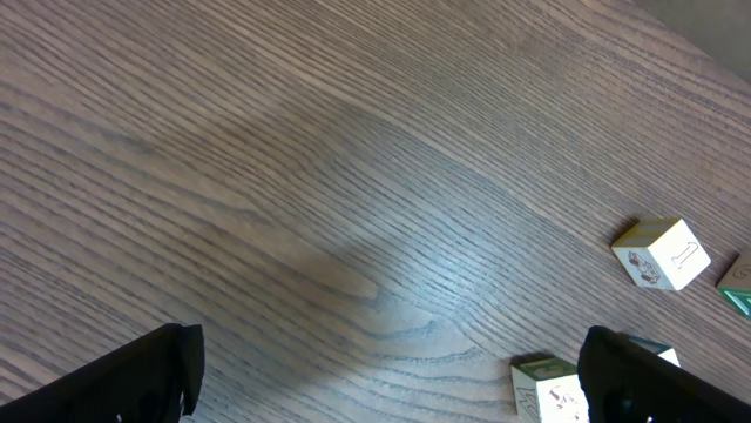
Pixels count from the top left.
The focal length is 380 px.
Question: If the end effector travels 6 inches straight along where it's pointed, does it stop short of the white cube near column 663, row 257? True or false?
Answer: false

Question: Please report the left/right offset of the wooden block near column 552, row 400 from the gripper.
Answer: 3.6 inches right

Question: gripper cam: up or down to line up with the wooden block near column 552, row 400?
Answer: down

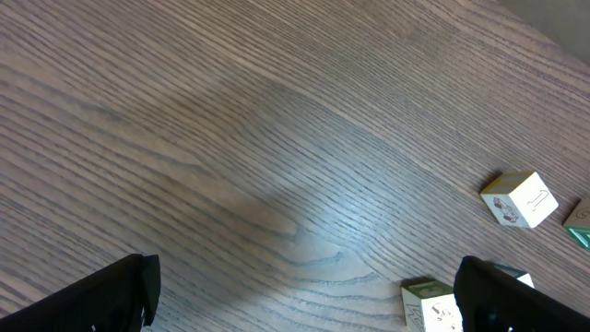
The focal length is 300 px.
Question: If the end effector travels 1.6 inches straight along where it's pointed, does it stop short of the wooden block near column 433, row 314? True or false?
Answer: true

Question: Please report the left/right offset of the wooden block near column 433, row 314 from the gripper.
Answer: 3.6 inches right

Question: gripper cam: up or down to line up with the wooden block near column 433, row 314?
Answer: down

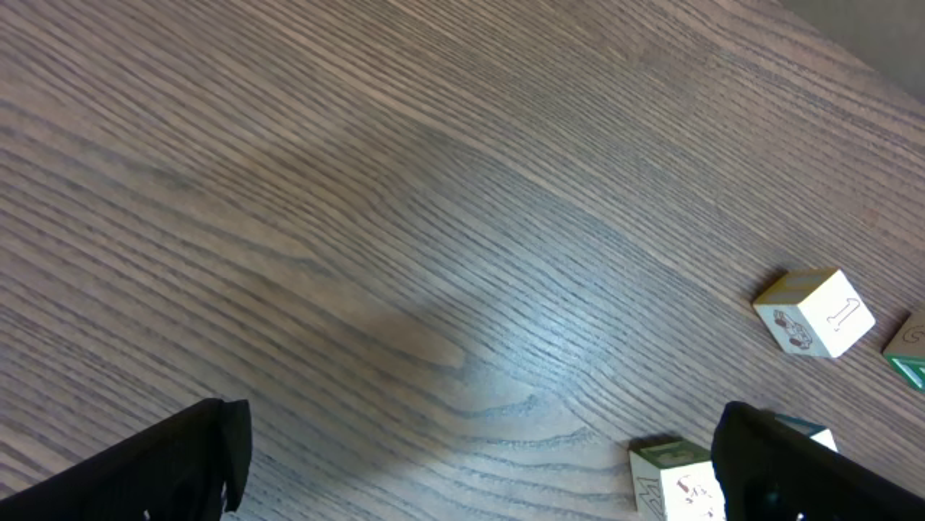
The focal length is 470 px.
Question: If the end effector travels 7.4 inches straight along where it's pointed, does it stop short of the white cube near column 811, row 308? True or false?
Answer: false

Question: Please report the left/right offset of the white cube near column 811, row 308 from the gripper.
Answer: 6.3 inches right

